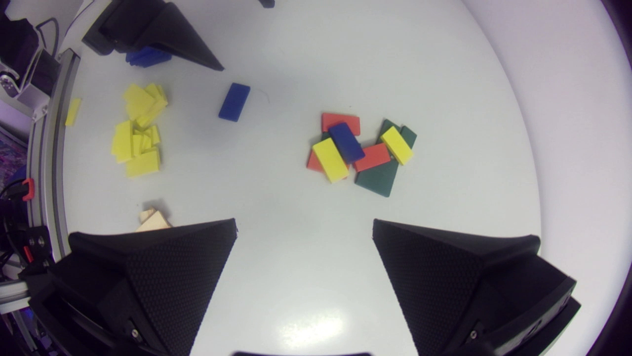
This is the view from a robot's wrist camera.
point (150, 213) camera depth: 18.1 cm
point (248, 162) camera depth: 22.0 cm
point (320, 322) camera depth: 20.3 cm
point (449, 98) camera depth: 28.5 cm
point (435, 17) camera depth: 32.7 cm
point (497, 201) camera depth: 27.3 cm
